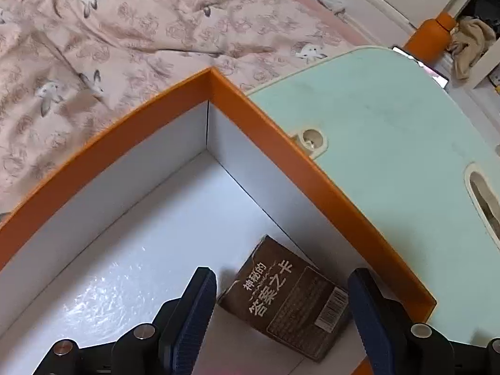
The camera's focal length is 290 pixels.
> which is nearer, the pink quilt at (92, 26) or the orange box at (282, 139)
the orange box
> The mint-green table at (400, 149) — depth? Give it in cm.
20.0 centimeters
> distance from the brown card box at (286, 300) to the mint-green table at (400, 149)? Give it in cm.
14.0 centimeters
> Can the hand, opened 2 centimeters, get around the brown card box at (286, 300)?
no
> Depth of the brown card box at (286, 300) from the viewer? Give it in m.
0.128 meters
